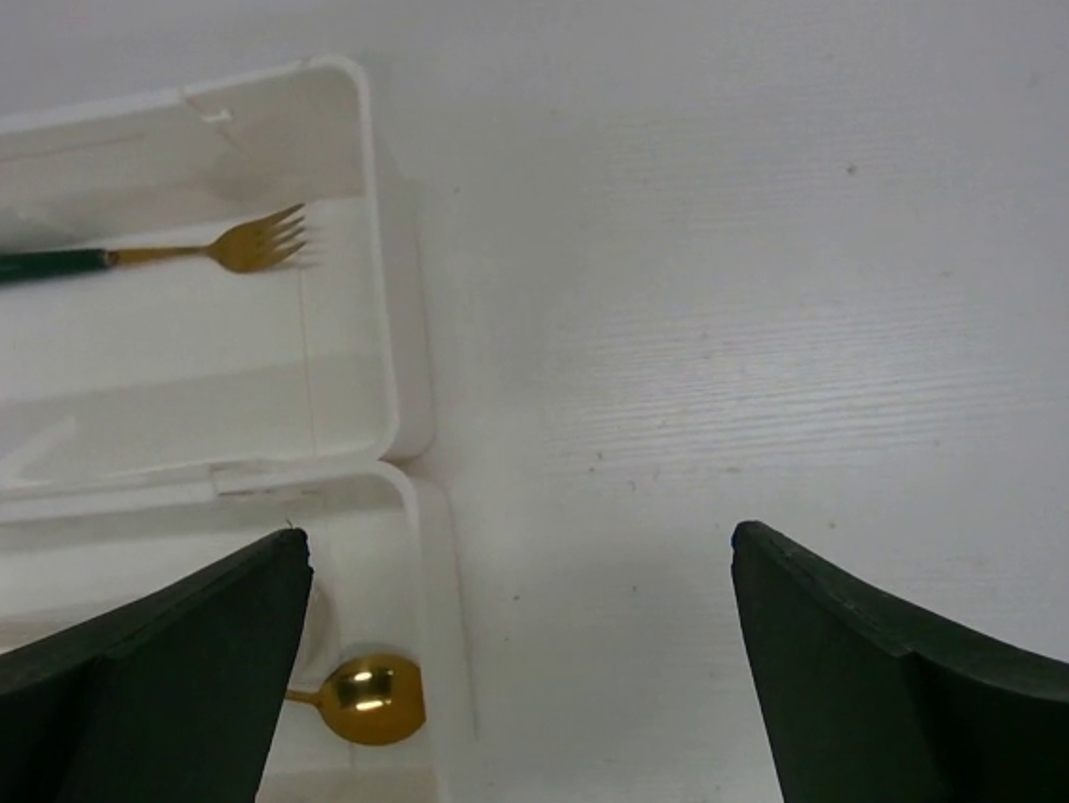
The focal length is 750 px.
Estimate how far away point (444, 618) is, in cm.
28.1
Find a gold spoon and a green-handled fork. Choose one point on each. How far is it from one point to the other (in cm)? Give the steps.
Gold spoon: pixel (369, 698), depth ≈ 32.1 cm
Green-handled fork: pixel (136, 257), depth ≈ 35.3 cm
Difference in the image plane ≈ 23.1 cm
Depth difference = 35.3 - 32.1 = 3.2 cm
Distance = √(difference in the image plane² + depth difference²) = √(23.1² + 3.2²) = 23.3 cm
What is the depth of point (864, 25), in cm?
32.2
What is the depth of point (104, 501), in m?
0.247
